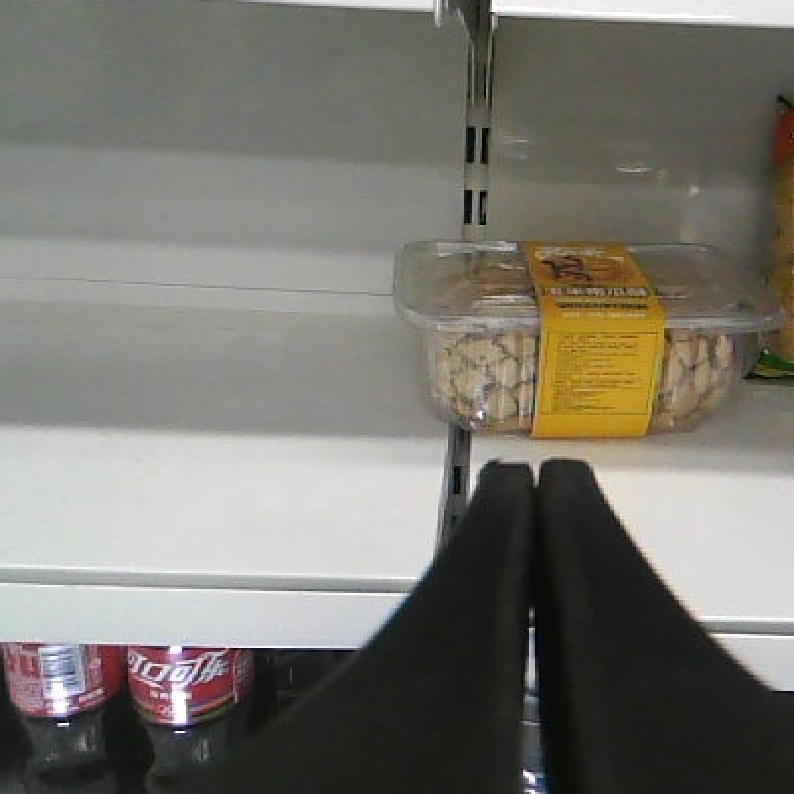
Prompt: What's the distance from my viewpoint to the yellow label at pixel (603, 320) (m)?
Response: Roughly 0.561 metres

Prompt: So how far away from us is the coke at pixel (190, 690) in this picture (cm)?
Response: Roughly 63.8 centimetres

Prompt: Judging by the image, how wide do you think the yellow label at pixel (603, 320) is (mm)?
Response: Roughly 70 millimetres

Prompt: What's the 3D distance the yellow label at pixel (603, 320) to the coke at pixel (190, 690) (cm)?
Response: Roughly 36.5 centimetres

